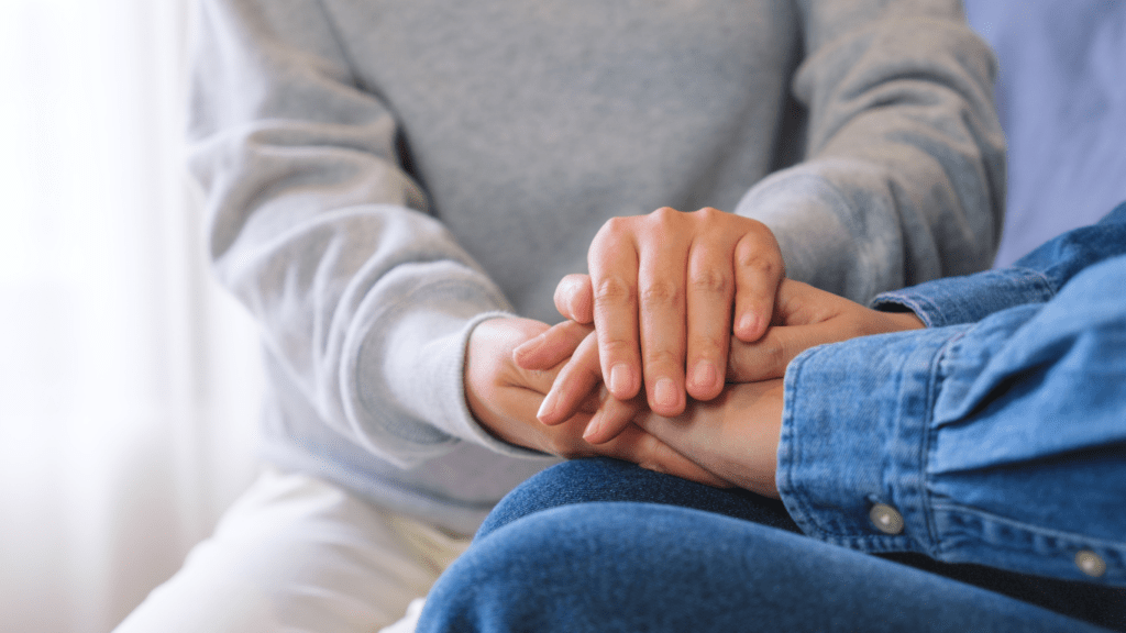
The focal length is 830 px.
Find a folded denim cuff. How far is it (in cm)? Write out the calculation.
Position in the image: (861, 440)
Edge pixels: (848, 545), (875, 335)
Span in pixels = √((875 - 848)² + (545 - 335)²) = 212 px
Real span ≈ 9.5 cm
Distance from the camera = focal length × real span / span in pixels = 830 × 9.5 / 212 = 37.2 cm
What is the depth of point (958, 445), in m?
0.343
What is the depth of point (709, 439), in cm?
44.2
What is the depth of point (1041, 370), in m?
0.331
